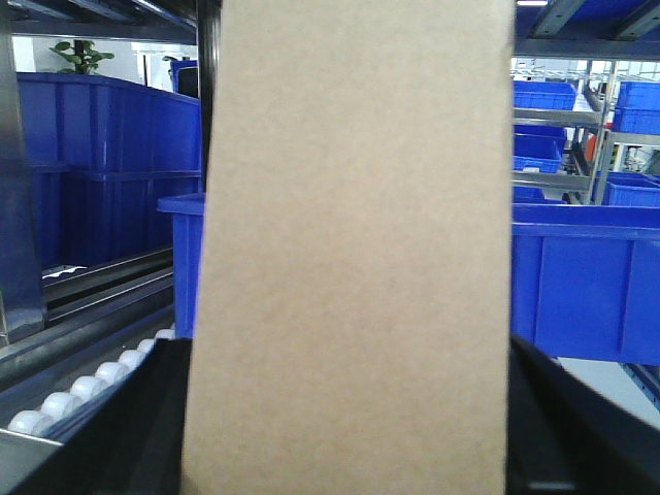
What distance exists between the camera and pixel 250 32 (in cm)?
8.4

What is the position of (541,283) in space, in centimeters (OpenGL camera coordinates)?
(24.6, -6.2, -59.5)

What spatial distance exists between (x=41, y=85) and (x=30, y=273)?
468mm

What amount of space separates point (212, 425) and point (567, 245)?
0.584m

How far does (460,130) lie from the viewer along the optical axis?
80mm

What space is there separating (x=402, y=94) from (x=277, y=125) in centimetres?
2.1

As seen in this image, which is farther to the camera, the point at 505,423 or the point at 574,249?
the point at 574,249

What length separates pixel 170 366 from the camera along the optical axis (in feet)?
0.324

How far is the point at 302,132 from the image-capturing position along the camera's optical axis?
0.270 feet

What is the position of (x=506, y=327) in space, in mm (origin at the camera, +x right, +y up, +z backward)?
(28, -15, -80)

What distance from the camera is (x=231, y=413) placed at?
81mm

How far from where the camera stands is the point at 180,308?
60.8 cm

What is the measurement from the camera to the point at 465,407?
7.8 centimetres

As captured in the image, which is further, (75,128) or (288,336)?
(75,128)

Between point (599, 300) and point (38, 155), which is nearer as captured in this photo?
point (599, 300)

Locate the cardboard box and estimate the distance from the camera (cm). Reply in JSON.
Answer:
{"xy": [350, 237], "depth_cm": 8.1}

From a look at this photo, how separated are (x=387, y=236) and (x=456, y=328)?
0.70 inches

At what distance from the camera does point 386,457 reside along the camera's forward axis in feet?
0.259
